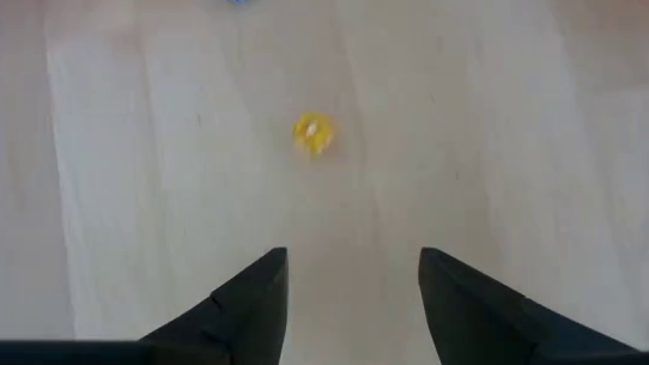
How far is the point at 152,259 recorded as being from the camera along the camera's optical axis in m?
0.176

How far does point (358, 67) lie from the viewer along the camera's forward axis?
188mm

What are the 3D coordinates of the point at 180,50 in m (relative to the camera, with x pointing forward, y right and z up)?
(0.190, -0.071, 0.064)

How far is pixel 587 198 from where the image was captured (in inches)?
7.01

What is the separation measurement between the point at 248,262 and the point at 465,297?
0.383 ft

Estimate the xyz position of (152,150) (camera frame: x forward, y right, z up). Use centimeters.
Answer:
(18.3, -8.2, 1.5)

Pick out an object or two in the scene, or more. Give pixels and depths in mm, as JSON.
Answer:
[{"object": "tiny yellow die", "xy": [313, 134], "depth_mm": 182}]

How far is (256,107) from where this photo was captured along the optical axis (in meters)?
0.186

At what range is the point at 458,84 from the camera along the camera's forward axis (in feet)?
0.611

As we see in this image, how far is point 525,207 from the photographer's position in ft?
0.583

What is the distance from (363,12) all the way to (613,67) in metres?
0.121

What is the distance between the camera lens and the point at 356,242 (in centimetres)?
17.6

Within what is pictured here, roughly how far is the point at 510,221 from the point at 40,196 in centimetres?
22.1

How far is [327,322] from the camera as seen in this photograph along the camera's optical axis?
17.1 centimetres

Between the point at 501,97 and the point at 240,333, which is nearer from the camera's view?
the point at 240,333

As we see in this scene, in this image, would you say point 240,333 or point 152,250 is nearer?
point 240,333

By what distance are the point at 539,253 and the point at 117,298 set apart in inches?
7.61
